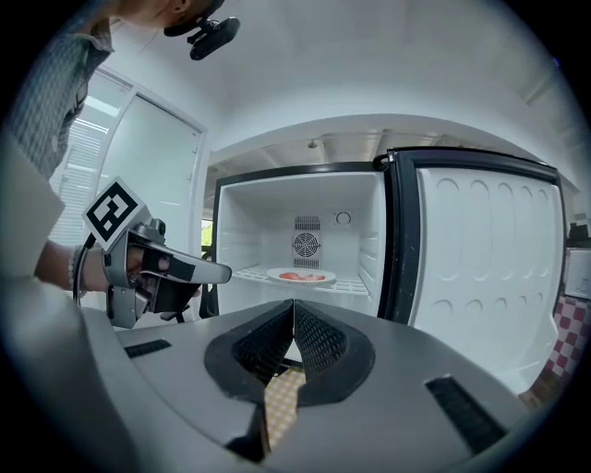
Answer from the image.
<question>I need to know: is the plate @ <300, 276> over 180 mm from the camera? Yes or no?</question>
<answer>Yes</answer>
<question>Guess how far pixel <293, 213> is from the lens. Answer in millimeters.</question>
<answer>Approx. 492 mm</answer>
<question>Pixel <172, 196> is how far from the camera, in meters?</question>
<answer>Approx. 1.085 m</answer>
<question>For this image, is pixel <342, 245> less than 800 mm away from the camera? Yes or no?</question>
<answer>Yes</answer>
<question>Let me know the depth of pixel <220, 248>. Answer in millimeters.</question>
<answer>Approx. 333 mm</answer>
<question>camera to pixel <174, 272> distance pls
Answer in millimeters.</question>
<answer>Approx. 118 mm</answer>
